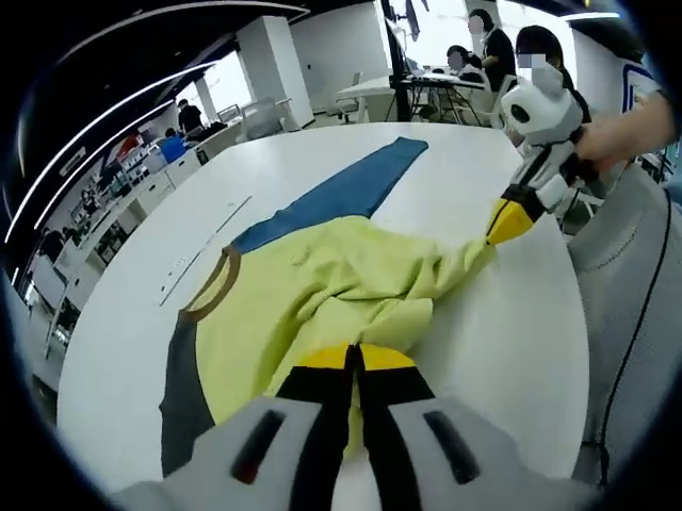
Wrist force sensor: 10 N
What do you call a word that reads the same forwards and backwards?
It is called a palindrome.
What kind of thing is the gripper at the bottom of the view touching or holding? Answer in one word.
Clothing
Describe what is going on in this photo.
A long-sleeved top with a yellow-green body and dark sleeves lies spread on a white table, with a gripper at the bottom of the view and a second hand-held one at the right. The setting looks like an office or lab, with people, desks and chairs in the background and strip lights on a dark ceiling.
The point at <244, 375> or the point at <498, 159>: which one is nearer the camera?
the point at <244, 375>
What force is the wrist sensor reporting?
10 N
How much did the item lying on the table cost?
Can't tell from a photo.
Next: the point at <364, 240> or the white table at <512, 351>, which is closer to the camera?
the white table at <512, 351>
